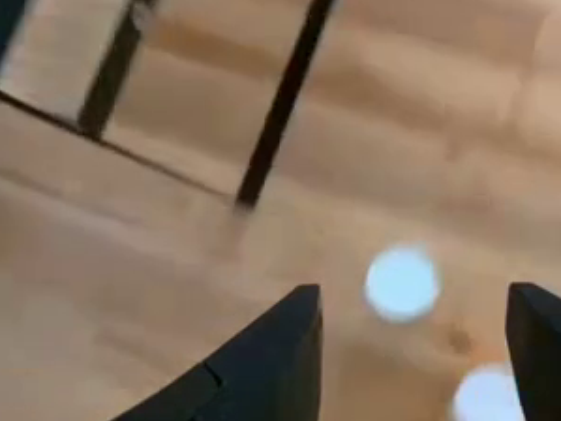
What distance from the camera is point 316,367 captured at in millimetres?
95

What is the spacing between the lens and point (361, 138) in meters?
0.299

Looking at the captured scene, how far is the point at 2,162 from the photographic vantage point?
34.5 cm

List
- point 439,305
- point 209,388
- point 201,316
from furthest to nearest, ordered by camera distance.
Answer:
1. point 201,316
2. point 439,305
3. point 209,388

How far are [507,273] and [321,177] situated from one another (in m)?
0.100

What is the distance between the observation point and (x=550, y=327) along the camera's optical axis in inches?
3.22

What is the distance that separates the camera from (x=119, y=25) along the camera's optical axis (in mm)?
341

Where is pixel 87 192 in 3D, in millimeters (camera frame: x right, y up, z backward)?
(-98, 9, -330)

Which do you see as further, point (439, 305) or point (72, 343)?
point (72, 343)

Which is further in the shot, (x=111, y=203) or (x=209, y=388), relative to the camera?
(x=111, y=203)

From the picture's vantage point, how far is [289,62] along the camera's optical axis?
0.315 meters

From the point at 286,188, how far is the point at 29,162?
140 millimetres

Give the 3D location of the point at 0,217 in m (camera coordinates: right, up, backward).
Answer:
(-0.144, -0.003, -0.340)

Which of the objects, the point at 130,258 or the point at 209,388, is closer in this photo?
the point at 209,388

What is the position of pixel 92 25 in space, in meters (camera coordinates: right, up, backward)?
(-0.100, 0.101, -0.345)

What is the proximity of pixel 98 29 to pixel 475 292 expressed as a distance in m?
0.242

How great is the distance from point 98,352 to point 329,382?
0.116 metres

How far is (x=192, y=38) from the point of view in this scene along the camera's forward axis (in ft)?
1.084

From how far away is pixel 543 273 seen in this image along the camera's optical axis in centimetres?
26.8

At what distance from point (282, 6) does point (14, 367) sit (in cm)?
22.8

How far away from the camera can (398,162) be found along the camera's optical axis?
29.3cm

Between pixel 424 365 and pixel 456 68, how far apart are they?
14.5 cm

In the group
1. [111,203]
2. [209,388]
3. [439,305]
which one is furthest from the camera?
[111,203]
